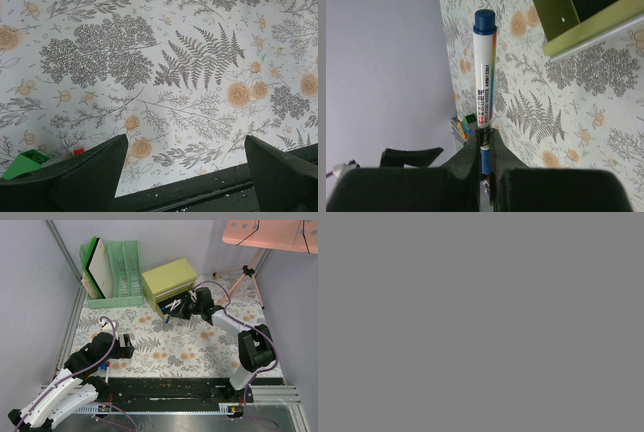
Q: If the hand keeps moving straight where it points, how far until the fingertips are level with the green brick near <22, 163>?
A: 2.0 centimetres.
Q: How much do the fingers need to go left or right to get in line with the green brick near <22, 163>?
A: Left 18.6 centimetres.
